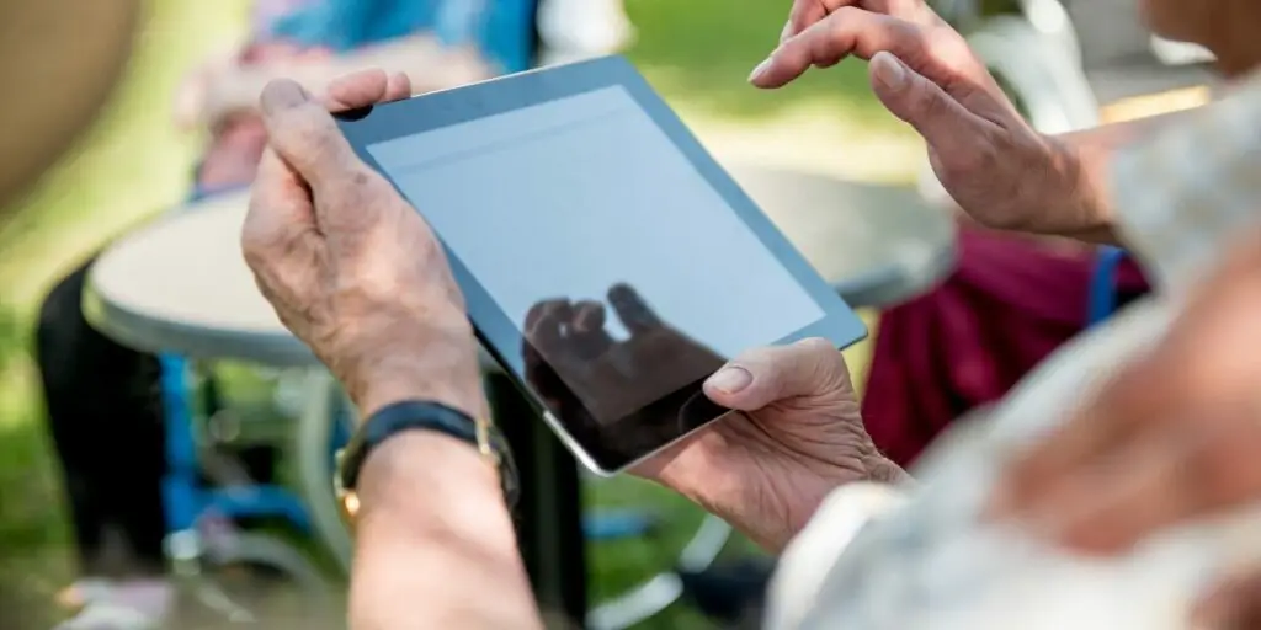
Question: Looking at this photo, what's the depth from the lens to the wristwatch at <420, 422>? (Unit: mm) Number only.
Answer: 1004

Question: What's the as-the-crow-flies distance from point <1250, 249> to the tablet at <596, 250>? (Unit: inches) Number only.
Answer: 20.5

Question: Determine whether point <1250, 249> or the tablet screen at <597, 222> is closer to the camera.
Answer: point <1250, 249>

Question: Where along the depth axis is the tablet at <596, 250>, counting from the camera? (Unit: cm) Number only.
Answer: 112.1

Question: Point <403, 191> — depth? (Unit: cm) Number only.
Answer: 106.2

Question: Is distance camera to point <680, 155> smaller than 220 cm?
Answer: Yes

